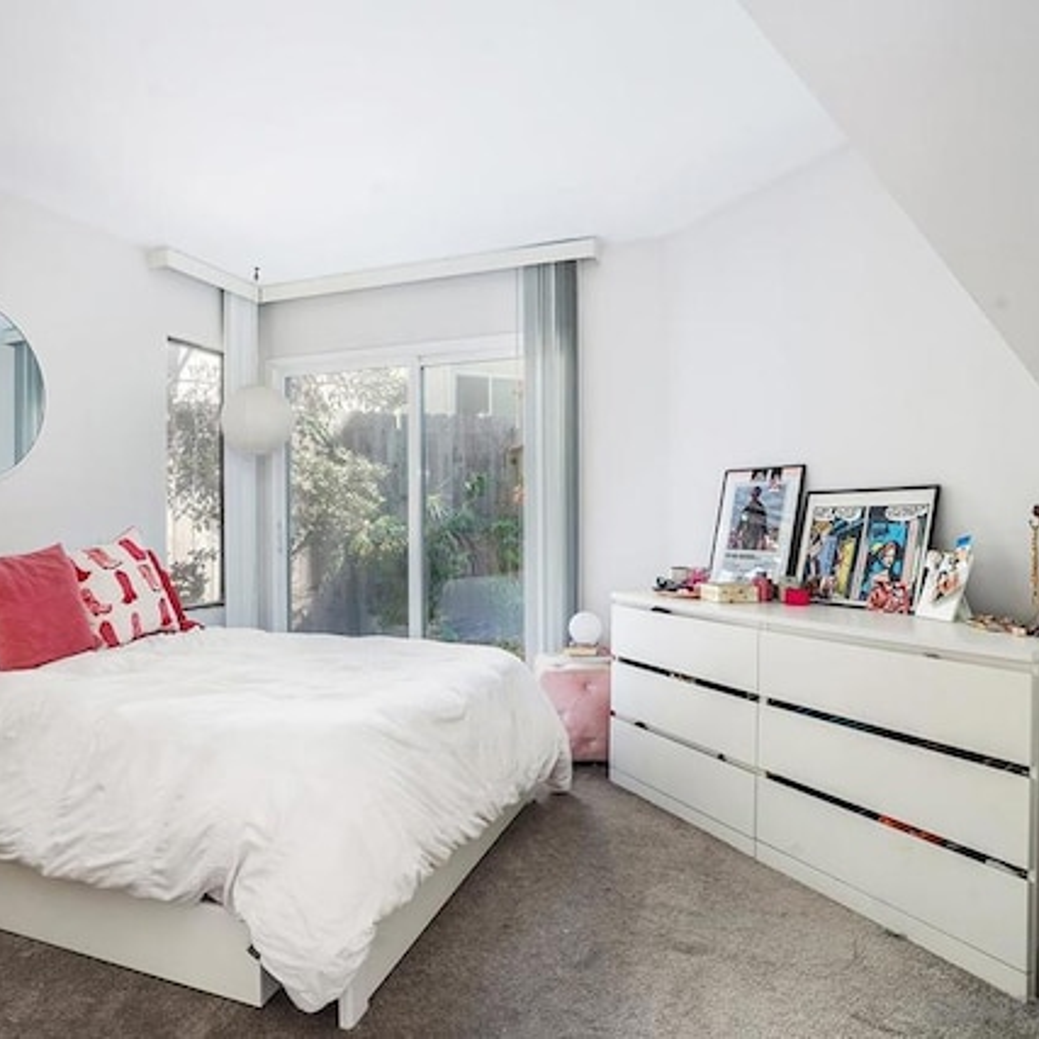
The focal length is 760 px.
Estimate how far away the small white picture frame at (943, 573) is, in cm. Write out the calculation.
Edge pixels: (961, 536), (950, 621)
True size ~ 26.3 cm
Size in pixels = sqrt((961 - 950)**2 + (621 - 536)**2) = 86 px
Depth = focal length * true size / size in pixels = 760 * 26.3 / 86 = 232.4 cm
